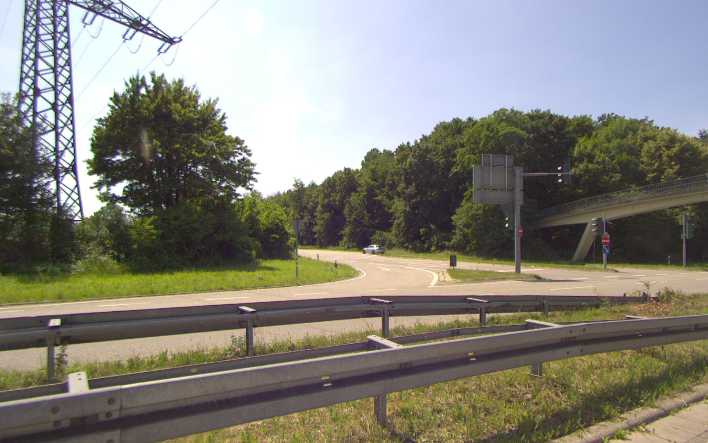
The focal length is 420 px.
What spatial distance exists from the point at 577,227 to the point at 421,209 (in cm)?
2186

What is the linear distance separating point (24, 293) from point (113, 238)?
8.96 m

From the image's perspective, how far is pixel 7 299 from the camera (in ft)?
37.8

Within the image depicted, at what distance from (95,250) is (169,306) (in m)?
12.5

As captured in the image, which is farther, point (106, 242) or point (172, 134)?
point (172, 134)

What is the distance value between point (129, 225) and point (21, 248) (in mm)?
4852

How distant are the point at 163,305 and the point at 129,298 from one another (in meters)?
2.65

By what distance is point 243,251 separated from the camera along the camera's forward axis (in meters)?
27.6

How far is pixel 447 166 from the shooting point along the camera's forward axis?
6793 cm

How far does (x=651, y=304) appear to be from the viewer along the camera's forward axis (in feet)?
30.1

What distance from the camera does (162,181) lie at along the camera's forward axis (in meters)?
23.5

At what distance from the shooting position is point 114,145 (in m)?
23.7

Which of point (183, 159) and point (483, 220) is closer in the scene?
point (183, 159)

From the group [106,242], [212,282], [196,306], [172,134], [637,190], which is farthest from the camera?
[637,190]

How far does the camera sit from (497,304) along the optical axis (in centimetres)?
787

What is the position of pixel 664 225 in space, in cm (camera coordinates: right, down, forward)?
(3520, 46, 5009)

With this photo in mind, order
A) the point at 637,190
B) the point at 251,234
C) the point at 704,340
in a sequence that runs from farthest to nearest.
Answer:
the point at 637,190, the point at 251,234, the point at 704,340

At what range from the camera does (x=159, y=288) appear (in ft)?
47.8

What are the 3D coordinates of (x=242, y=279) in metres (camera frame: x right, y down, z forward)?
(-4.86, 2.41, 18.16)

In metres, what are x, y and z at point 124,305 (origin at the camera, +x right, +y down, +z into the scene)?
(-6.04, 2.10, 10.81)

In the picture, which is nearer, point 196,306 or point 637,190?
point 196,306

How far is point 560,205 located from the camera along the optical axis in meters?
59.1

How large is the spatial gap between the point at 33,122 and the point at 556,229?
59567 mm
